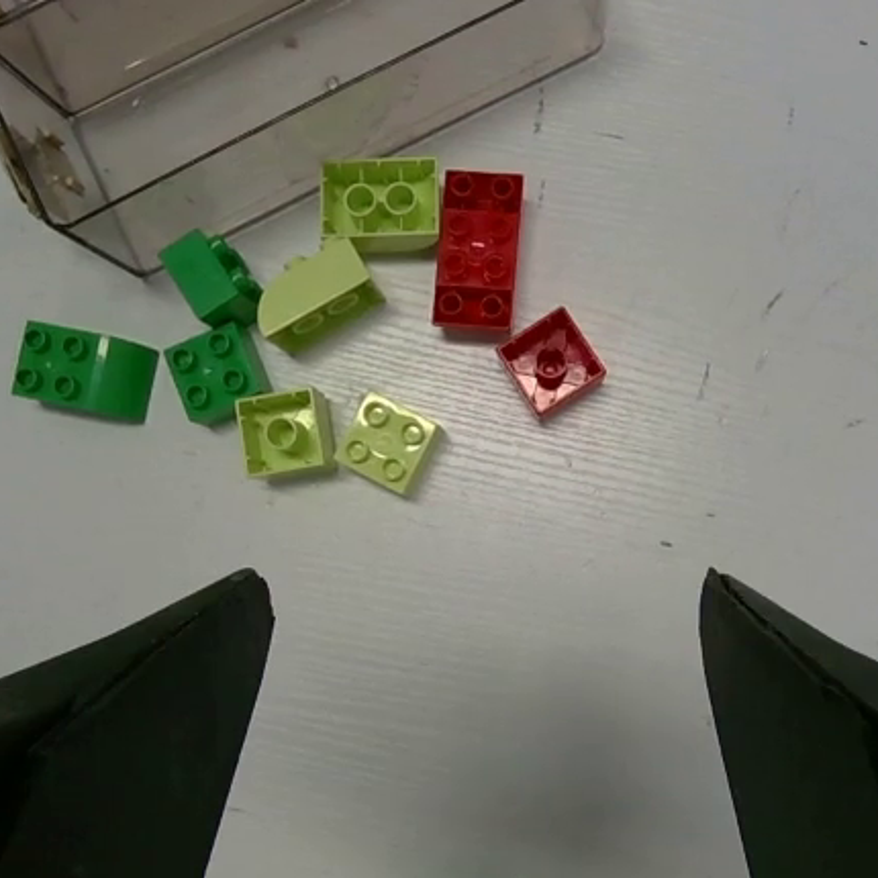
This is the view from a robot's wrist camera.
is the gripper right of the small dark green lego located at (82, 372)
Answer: yep
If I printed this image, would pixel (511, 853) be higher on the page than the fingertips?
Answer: nope
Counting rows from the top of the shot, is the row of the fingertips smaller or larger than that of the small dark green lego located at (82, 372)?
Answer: larger
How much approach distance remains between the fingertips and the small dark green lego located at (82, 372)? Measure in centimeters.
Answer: 16.2
